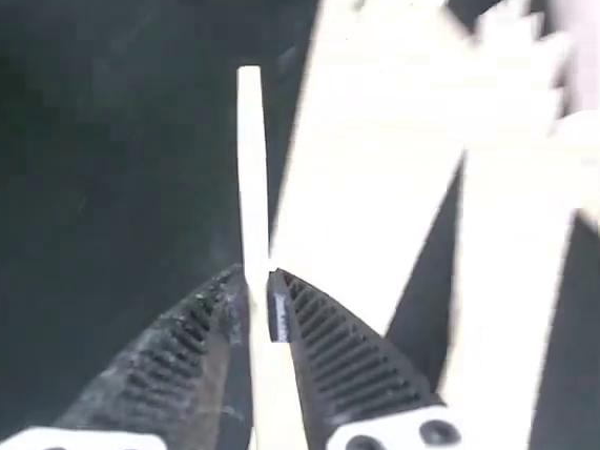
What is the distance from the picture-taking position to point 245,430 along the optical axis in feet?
0.606

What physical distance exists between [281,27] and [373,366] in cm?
12.2

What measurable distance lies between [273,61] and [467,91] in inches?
2.91

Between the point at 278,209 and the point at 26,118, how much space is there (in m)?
0.090

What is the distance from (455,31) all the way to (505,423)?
0.529 ft

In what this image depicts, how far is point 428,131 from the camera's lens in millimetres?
182

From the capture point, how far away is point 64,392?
17.3cm

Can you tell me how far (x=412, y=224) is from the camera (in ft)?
0.612

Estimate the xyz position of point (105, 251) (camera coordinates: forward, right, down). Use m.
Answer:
(0.168, -0.069, 0.009)

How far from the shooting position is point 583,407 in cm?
21.4

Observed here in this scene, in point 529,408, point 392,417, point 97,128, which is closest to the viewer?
point 392,417

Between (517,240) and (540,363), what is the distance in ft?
0.181

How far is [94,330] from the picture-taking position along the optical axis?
17.2cm

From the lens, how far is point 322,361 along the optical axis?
0.325 ft

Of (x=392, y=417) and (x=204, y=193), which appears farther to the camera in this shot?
(x=204, y=193)

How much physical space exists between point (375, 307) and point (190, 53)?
11.7 centimetres

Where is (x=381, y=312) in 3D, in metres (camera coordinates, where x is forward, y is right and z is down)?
(0.190, 0.032, 0.035)

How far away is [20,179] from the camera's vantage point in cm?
16.0

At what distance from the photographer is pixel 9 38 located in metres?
0.152

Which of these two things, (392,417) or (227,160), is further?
(227,160)

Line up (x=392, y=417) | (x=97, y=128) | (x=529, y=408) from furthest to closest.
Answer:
(x=529, y=408), (x=97, y=128), (x=392, y=417)

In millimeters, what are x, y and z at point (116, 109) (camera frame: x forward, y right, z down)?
(162, -63, -39)
